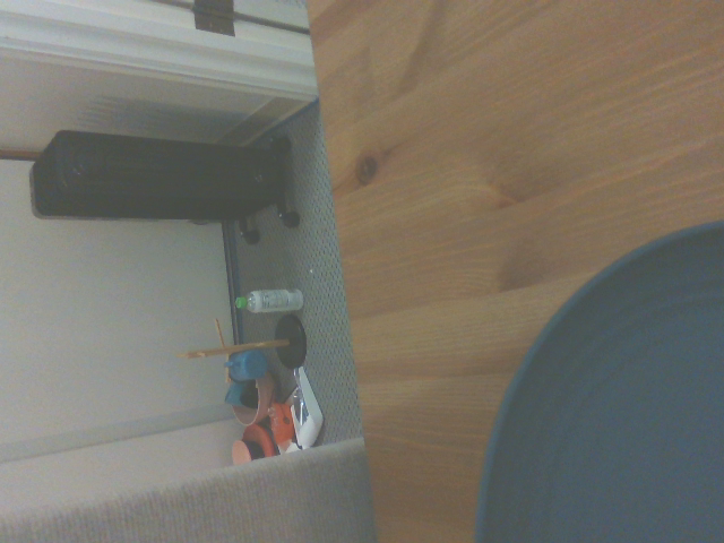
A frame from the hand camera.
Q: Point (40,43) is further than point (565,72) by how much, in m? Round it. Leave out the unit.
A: 0.83
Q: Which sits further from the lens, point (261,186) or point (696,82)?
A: point (261,186)
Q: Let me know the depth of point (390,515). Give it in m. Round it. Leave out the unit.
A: 0.45
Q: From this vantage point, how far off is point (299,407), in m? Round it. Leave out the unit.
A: 1.52
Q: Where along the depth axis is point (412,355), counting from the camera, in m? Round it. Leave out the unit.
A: 0.43
